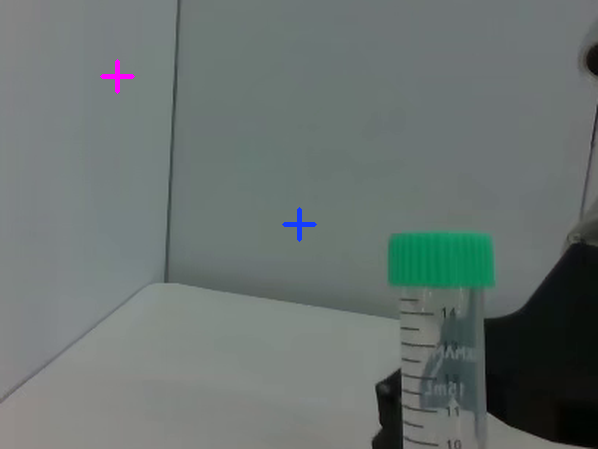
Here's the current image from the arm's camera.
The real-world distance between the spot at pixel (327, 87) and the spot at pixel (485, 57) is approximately 132 mm.
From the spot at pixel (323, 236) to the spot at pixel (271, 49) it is 174 mm.
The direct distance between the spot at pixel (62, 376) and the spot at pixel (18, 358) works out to 43 mm.
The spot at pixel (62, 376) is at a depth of 627 mm.
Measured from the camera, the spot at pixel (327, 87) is 772 mm away.
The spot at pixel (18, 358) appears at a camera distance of 593 mm.
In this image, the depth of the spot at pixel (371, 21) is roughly 750 mm.
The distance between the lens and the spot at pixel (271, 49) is 774 mm.
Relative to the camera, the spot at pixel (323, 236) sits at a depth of 808 mm.
